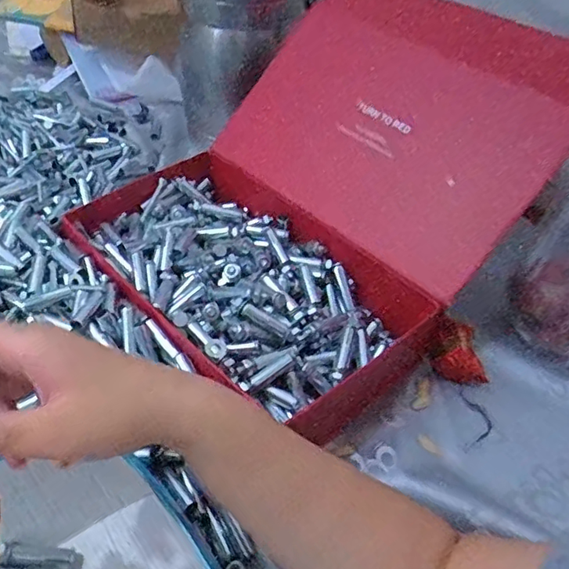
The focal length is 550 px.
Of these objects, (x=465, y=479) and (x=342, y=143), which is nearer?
(x=465, y=479)

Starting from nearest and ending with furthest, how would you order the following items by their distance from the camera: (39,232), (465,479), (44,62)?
(465,479) < (39,232) < (44,62)

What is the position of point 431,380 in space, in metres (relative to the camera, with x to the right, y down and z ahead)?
(0.125, 0.084, 0.490)

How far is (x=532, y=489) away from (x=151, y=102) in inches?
25.93

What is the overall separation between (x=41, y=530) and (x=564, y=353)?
0.450 m

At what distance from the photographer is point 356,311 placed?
497 mm

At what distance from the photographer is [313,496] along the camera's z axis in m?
0.288

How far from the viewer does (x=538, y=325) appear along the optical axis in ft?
1.689

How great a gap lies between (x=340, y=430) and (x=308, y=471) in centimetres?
14.5

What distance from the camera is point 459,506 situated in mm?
401

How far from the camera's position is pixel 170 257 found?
497mm

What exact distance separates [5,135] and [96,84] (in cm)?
20.4

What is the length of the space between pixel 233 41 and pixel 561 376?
48.3 centimetres

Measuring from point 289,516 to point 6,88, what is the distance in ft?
2.587

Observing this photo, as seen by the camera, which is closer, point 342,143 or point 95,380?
point 95,380

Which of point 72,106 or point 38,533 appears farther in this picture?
point 72,106

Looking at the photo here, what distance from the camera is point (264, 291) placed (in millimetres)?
461

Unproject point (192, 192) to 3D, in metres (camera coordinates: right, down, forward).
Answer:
(-0.096, -0.094, 0.565)

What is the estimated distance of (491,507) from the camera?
0.403 meters

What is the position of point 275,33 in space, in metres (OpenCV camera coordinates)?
(-0.012, -0.283, 0.638)

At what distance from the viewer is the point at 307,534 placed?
0.285 metres

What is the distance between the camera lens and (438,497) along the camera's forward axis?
406 mm

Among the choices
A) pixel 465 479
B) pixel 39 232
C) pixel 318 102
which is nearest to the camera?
pixel 465 479
